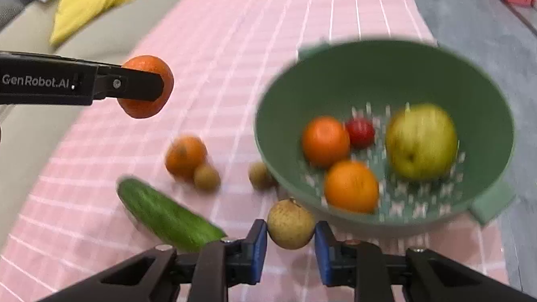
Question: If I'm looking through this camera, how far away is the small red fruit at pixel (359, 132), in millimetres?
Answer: 277mm

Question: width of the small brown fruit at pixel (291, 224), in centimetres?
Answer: 2.4cm

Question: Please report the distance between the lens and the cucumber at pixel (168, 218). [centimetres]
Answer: 23.6cm

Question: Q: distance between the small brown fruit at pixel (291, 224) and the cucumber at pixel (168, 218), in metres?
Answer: 0.145m

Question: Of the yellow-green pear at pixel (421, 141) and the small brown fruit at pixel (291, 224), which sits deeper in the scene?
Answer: the yellow-green pear

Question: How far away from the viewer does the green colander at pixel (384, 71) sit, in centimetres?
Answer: 28.6cm

